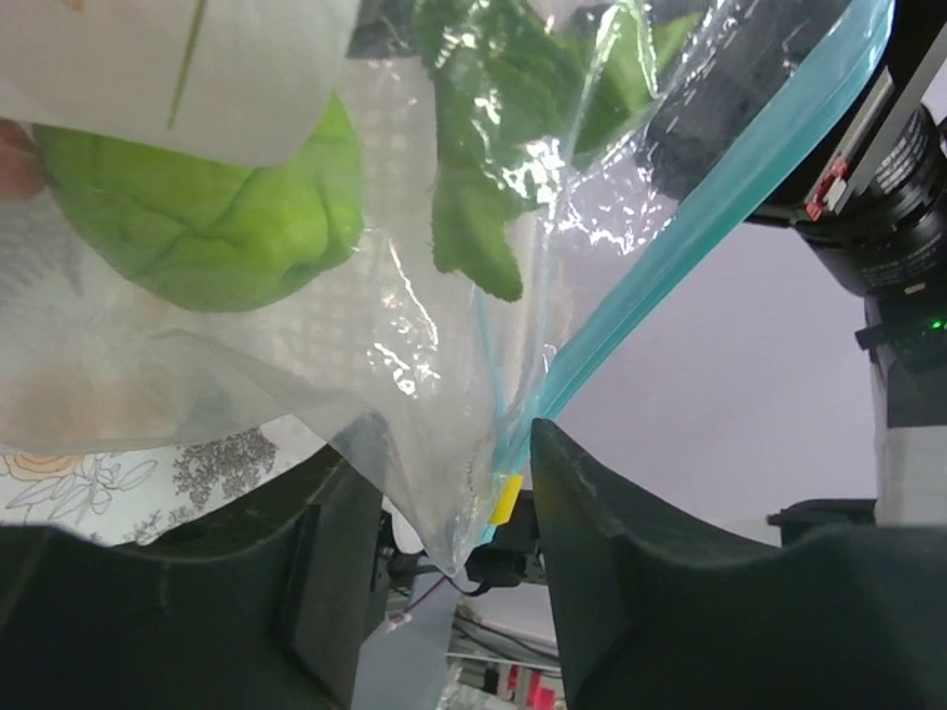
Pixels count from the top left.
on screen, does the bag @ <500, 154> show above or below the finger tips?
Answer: The bag @ <500, 154> appears above the finger tips in the photo.
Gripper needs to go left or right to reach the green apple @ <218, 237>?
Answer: Looks like left.
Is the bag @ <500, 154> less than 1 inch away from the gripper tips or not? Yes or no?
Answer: No.
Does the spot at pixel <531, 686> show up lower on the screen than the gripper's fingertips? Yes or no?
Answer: Yes.
